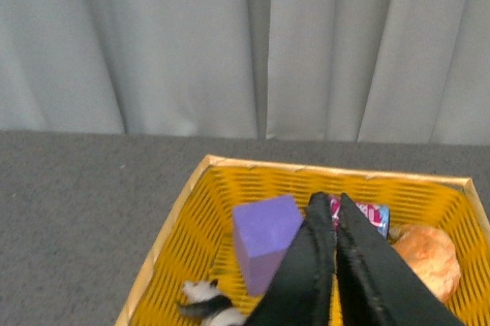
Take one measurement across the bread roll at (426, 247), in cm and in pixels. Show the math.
Physical size ≈ 7.0 cm
Endpoints: (406, 224), (457, 284)
Size in pixels = √((457 − 406)² + (284 − 224)²) = 79 px
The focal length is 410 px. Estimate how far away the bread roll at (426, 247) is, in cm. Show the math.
Distance = focal length × physical size ÷ size in pixels = 410 × 7.0 ÷ 79 = 36.3 cm
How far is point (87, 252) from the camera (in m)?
0.414
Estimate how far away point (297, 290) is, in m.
0.067
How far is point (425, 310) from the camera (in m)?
0.064
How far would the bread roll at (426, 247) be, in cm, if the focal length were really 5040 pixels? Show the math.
Distance = focal length × physical size ÷ size in pixels = 5040 × 7.0 ÷ 79 = 446.6 cm
